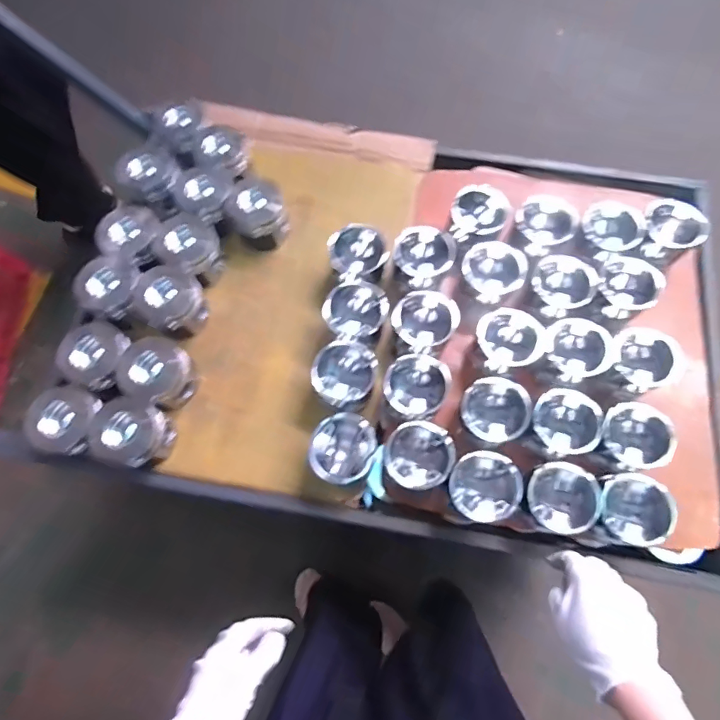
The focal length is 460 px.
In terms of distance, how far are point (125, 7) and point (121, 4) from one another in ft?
0.054

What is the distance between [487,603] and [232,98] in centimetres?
213.5

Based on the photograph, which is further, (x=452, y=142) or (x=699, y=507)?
(x=452, y=142)

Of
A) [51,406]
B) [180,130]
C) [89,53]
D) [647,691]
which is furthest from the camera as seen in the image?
[89,53]

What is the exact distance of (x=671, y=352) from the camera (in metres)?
0.701

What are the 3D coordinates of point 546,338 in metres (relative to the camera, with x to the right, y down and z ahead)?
(0.283, -0.033, 0.700)

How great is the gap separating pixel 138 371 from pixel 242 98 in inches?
71.60

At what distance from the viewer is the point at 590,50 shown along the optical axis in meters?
2.185

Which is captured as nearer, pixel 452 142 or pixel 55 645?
pixel 55 645

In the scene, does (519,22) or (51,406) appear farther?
(519,22)

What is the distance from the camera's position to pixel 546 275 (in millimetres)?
770

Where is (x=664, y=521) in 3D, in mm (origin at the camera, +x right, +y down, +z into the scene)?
(415, 219, 629)

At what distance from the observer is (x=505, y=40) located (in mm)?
2176

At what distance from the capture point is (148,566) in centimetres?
150.2

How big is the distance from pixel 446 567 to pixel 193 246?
110.9 centimetres

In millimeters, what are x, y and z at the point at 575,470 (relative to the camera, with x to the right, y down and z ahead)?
(300, 154, 645)

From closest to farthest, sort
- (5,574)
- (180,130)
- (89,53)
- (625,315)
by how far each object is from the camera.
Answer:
1. (625,315)
2. (180,130)
3. (5,574)
4. (89,53)

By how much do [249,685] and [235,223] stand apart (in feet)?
2.168

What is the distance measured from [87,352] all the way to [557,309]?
2.428 feet

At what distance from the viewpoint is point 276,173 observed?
0.866 m

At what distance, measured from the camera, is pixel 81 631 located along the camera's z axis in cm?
139.3

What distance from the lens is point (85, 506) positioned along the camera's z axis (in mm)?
1460

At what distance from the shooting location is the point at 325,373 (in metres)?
0.710
